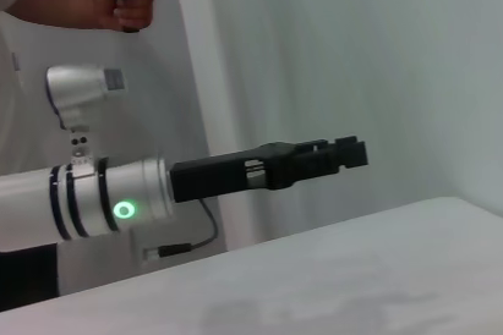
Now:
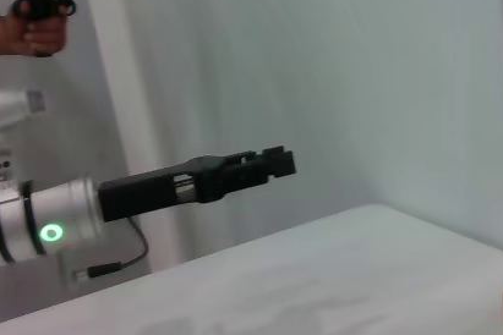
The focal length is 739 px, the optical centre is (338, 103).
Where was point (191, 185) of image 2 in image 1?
[262, 170]
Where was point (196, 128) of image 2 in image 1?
[273, 111]
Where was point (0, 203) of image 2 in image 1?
[76, 178]
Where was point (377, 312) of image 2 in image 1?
[446, 312]
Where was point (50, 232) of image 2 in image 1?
[123, 210]
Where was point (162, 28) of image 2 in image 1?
[245, 9]
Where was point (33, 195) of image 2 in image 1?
[108, 171]
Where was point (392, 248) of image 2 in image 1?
[464, 247]
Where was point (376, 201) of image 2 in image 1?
[450, 196]
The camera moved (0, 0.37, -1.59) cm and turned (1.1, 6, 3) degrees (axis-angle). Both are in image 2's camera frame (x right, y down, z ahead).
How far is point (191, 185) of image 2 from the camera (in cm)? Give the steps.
Match in image 1: (262, 170)
Lens distortion: small
Corrected for the turn = (262, 170) rotated by (-1.1, -6, -3) degrees = (187, 192)
Parallax in y = 192 - 185 = 7 px, too small to triangulate
Estimated depth: about 48.1 cm
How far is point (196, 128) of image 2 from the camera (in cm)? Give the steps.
Match in image 1: (273, 111)
Lens distortion: small
Corrected for the turn = (273, 111) rotated by (-1.1, -6, -3) degrees = (195, 131)
Parallax in y = 131 - 128 = 3 px, too small to triangulate
Estimated depth: about 139.5 cm
